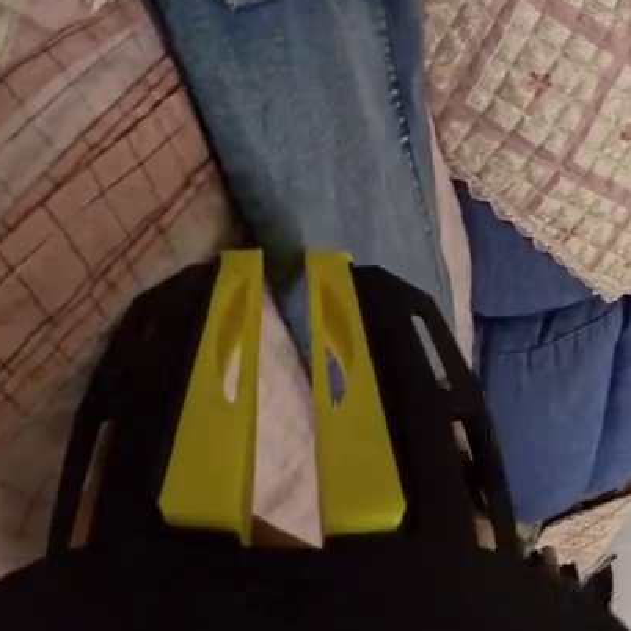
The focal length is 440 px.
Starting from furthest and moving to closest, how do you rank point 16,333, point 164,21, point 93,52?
point 164,21, point 93,52, point 16,333

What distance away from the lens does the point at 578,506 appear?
1.820 metres

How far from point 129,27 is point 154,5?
0.085 feet

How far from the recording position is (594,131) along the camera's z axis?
0.582m

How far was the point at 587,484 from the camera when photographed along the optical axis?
1613mm

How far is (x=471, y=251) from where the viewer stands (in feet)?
2.708

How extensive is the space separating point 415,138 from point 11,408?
53.8 centimetres

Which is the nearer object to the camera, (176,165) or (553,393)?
(176,165)

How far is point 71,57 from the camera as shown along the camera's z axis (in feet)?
0.491

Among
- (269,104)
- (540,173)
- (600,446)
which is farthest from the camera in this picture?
(600,446)

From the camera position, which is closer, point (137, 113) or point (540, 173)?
point (137, 113)

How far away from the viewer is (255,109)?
0.233 m

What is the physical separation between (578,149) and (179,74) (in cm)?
65.5

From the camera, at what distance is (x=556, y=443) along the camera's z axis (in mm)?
1245

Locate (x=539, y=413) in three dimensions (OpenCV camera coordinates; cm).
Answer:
(61.0, 28.1, 112.4)

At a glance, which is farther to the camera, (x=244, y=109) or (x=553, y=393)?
(x=553, y=393)

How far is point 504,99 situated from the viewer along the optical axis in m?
0.570

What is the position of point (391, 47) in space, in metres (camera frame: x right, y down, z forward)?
(0.093, -0.308, 0.451)

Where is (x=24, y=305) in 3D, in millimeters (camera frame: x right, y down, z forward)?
(-104, -1, 138)

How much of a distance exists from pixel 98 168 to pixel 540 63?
0.620 metres

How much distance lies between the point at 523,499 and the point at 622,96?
1.427 meters

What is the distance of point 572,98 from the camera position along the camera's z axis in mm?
548

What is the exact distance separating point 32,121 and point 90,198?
39 millimetres
